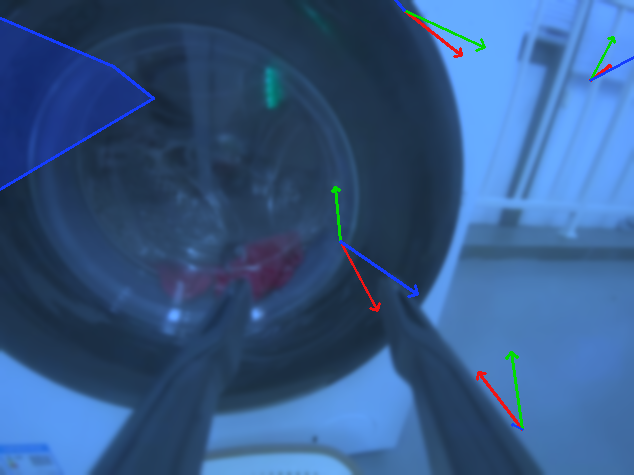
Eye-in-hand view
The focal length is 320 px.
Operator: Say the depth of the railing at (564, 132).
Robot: around 1.387 m
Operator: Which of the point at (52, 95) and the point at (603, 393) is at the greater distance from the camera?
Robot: the point at (603, 393)
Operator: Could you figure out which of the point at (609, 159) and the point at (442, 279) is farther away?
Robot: the point at (609, 159)
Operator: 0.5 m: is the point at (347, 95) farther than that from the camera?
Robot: no
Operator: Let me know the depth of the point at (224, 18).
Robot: around 0.239 m
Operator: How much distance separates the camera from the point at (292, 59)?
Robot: around 0.257 m
